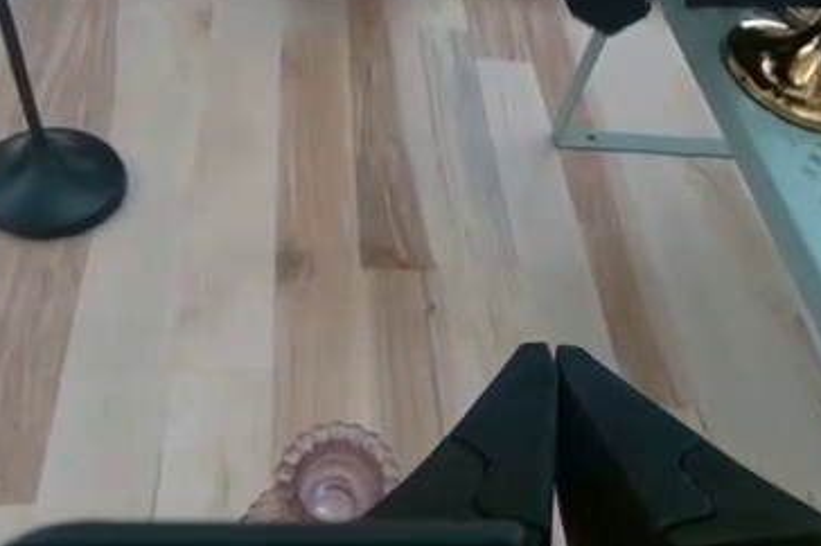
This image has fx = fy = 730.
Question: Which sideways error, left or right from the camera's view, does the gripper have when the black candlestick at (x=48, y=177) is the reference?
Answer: Right.

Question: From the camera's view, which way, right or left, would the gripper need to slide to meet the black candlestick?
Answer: Left.

